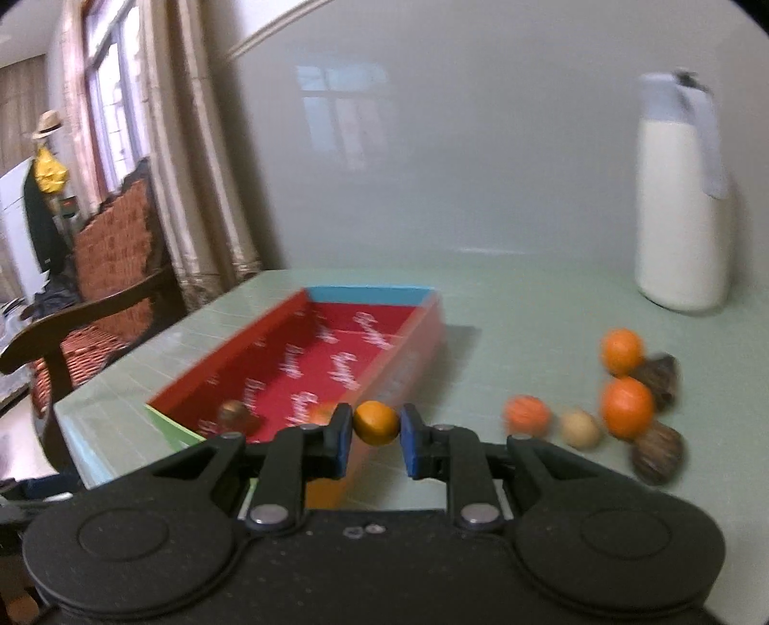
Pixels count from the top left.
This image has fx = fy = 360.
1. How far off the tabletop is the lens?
0.187m
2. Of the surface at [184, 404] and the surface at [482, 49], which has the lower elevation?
the surface at [184, 404]
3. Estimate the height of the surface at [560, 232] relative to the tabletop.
0.054m
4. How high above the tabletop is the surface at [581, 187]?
0.122m
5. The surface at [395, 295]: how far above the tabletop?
0.048m
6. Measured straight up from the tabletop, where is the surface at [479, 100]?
0.257m
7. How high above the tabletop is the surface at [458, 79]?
0.296m
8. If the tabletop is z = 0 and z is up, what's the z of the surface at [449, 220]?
0.071m
